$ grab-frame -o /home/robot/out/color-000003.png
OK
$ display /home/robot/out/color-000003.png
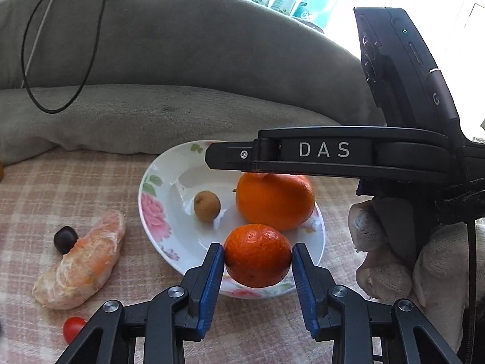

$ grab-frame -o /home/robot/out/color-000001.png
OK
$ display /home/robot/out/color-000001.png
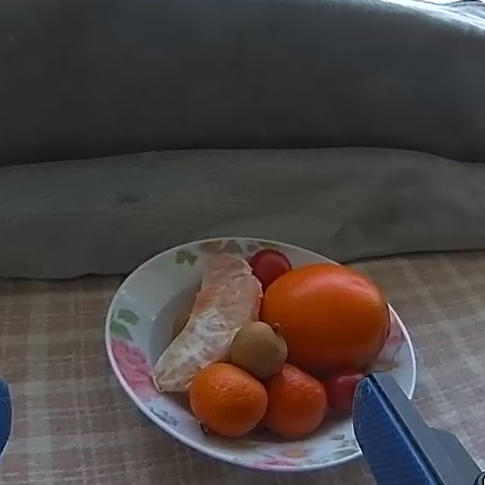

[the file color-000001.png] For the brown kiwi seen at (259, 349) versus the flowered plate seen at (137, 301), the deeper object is the flowered plate.
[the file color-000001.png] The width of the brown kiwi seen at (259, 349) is 3 cm.
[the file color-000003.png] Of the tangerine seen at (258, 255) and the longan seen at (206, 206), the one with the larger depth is the longan.
